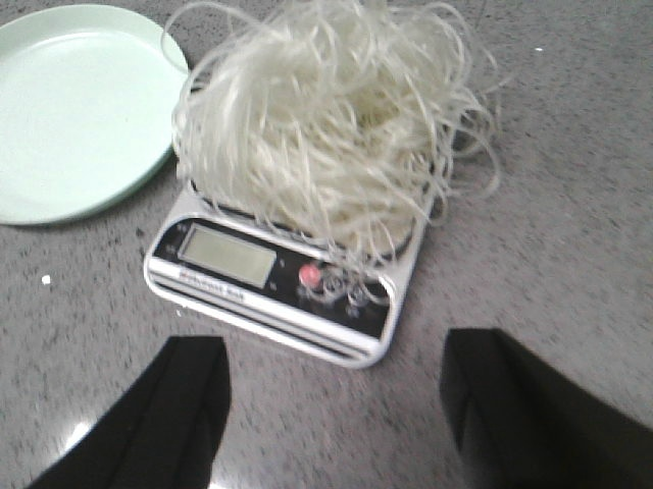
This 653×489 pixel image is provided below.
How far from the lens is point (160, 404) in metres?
0.085

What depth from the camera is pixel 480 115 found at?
14.15 inches

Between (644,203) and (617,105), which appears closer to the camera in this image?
(644,203)

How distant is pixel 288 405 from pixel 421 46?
0.209m

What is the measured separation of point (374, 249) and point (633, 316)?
15.7cm

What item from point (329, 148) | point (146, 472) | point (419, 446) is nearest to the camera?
point (146, 472)

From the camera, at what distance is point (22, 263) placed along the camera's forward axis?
1.043 ft

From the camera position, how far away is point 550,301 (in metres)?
0.299

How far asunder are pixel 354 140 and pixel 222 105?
0.067 meters

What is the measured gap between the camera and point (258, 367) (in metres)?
0.286

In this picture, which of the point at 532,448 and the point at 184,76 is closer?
the point at 532,448

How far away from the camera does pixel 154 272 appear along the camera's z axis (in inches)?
11.46

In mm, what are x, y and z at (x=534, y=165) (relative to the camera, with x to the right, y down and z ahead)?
(142, -45, 340)

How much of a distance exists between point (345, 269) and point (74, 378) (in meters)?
0.165

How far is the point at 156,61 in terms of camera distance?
14.93 inches

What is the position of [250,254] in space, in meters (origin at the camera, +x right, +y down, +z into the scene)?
(-0.043, 0.013, 0.293)

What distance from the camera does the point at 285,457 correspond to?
0.266 meters

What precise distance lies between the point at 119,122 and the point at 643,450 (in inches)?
14.22

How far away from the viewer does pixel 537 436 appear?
3.16 inches

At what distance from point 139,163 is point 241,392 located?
16.8cm

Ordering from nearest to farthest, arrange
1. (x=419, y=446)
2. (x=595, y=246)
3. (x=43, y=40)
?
(x=419, y=446) → (x=595, y=246) → (x=43, y=40)

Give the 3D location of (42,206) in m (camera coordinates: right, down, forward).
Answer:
(-0.181, -0.017, 0.327)
